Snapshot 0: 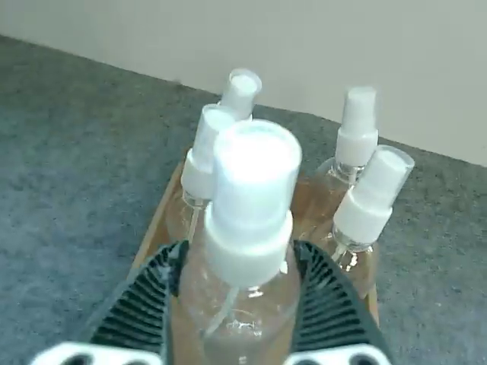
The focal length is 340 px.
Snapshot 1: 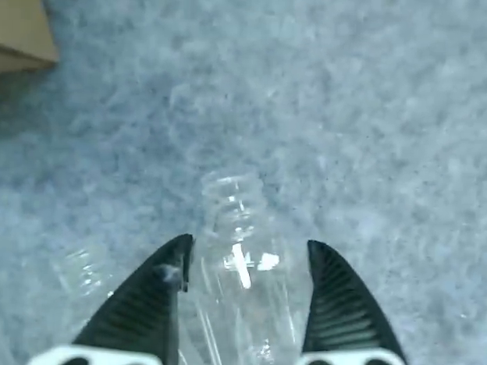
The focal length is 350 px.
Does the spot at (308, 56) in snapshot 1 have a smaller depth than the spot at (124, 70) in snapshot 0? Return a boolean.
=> True
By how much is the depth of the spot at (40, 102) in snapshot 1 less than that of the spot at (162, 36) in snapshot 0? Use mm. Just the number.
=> 261
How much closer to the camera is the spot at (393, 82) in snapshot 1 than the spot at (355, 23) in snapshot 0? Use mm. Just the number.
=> 187
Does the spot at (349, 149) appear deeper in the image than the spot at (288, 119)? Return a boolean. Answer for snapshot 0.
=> False
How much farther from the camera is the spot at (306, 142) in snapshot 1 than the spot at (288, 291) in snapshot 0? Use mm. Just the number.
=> 26
